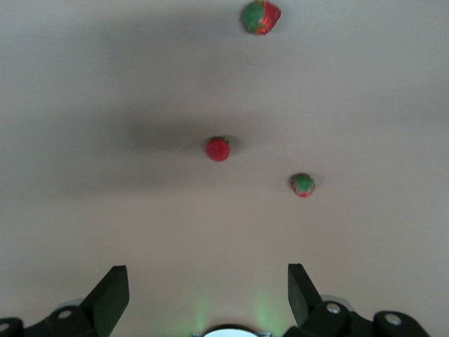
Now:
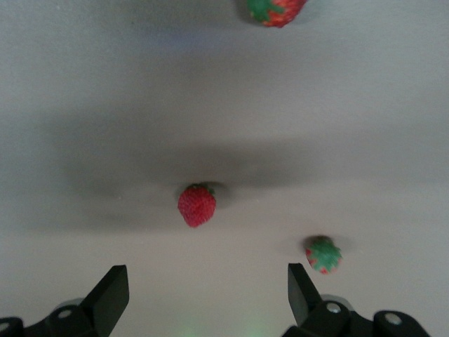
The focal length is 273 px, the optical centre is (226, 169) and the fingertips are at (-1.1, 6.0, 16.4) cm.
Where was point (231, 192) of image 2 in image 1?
[239, 142]
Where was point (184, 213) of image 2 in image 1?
[210, 153]
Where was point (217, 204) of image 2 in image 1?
[231, 150]
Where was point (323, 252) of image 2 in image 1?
[302, 181]
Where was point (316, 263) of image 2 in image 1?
[298, 188]
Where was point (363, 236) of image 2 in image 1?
[330, 171]
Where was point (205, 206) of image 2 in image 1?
[224, 147]
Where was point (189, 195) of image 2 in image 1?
[212, 142]
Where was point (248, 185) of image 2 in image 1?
[250, 137]
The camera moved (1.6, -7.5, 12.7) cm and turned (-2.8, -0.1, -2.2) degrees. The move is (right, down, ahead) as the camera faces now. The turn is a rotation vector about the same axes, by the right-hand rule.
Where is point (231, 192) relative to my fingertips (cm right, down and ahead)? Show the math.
Same point in image 1: (239, 142)
Lens distortion: small
With the camera's turn undone = (239, 142) rotated by (2.8, 0.1, 2.2) degrees = (241, 129)
Parallax in y = 129 − 192 = -63 px
Pixels from centre = 129 − 169 = -40 px
Depth = (focal length × move down − pixels from centre × move ahead) / parallax = (273 × (-7.5) − (-40) × 12.7) / (-63) = (-2047.5 − (-508)) / (-63) = -1539.5 / (-63) = 24.4 cm
Right of the camera = (x − centre x) × depth / focal length = (231 − 226) × 24.4 / 273 = 0.4 cm
Down from the camera = (y − centre y) × depth / focal length = (192 − 169) × 24.4 / 273 = 2.1 cm
Offset = (right, down, depth) − fingertips = (0.4, 2.1, 24.4) − (-1.1, 6.0, 16.4) = (1.5, -3.9, 8.0) cm
Between the fingers? no
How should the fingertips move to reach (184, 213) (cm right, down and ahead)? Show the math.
Same point in image 1: (210, 153)
Lens distortion: small
With the camera's turn undone = (210, 153) rotated by (2.8, 0.1, 2.2) degrees = (211, 139)
Parallax in y = 139 − 213 = -74 px
Pixels from centre = 139 − 169 = -30 px
Depth = (focal length × move down − pixels from centre × move ahead) / parallax = (273 × (-7.5) − (-30) × 12.7) / (-74) = (-2047.5 − (-381)) / (-74) = -1666.5 / (-74) = 22.5 cm
Right of the camera = (x − centre x) × depth / focal length = (184 − 226) × 22.5 / 273 = -3.5 cm
Down from the camera = (y − centre y) × depth / focal length = (213 − 169) × 22.5 / 273 = 3.6 cm
Offset = (right, down, depth) − fingertips = (-3.5, 3.6, 22.5) − (-1.1, 6.0, 16.4) = (-2.4, -2.4, 6.1) cm
Between the fingers? no
